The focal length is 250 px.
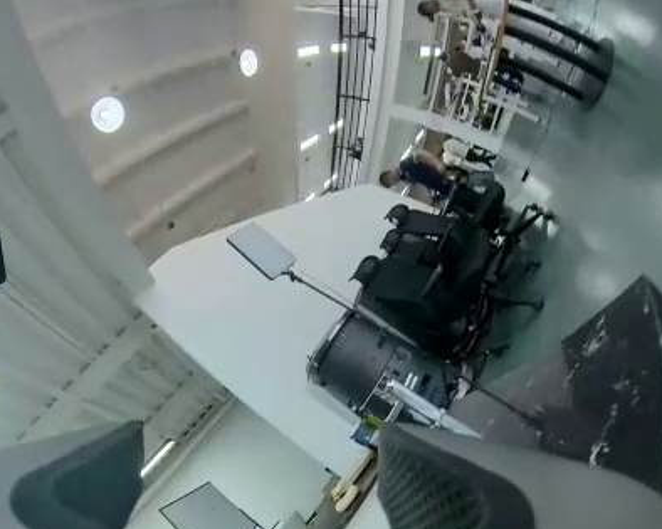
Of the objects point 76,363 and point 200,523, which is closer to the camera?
point 76,363

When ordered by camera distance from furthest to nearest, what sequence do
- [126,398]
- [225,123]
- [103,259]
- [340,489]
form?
[225,123], [126,398], [103,259], [340,489]

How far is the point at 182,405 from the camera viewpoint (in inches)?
115.52

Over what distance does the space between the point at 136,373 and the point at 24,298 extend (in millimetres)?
1656

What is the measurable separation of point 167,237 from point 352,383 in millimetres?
5930

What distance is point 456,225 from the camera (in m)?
2.041

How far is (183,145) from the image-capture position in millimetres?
5111

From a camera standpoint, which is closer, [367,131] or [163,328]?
[163,328]

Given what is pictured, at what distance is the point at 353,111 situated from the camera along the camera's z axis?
6140 mm

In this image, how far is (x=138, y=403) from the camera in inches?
90.19

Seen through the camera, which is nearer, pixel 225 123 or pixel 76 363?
pixel 76 363

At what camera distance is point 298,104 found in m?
6.400

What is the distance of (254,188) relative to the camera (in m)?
8.006

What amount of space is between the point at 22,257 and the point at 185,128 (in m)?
5.348

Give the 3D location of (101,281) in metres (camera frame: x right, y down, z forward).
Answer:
(-1.748, 0.077, 1.438)

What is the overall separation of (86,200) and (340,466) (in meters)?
2.146

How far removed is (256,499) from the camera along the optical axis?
3193 millimetres

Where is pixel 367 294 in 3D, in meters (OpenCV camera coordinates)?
(0.278, 0.225, 1.975)

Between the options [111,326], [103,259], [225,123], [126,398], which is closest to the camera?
[103,259]

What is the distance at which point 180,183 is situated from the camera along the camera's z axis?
17.868ft

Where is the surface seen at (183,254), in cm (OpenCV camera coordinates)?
(-191.1, -18.1, 297.3)

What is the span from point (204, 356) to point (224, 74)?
6745 millimetres

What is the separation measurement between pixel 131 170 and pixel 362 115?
213.32 inches
